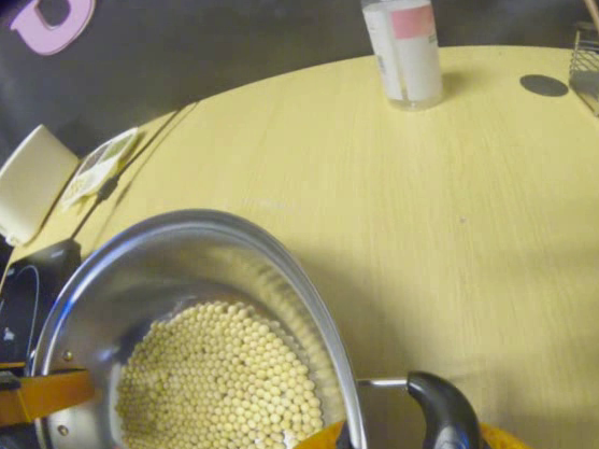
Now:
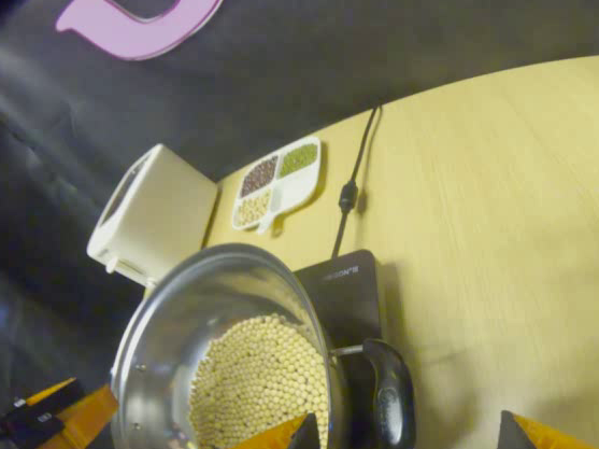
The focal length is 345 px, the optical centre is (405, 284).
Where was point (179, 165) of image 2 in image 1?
[51, 142]
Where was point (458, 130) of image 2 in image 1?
[217, 130]
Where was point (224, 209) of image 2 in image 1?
[70, 183]
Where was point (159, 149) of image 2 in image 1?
[39, 128]
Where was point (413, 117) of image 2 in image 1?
[201, 116]
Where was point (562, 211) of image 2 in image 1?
hidden
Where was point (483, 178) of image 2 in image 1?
[191, 180]
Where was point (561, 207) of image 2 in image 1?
hidden
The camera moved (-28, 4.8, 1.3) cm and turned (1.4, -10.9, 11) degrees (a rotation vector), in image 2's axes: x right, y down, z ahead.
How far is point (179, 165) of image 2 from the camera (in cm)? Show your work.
Match in image 1: (51, 142)
Lens distortion: too large to triangulate
Depth by eye ≈ 43.0 cm
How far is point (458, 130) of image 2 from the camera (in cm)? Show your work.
Match in image 1: (217, 130)
Lens distortion: too large to triangulate
Depth by eye ≈ 39.9 cm
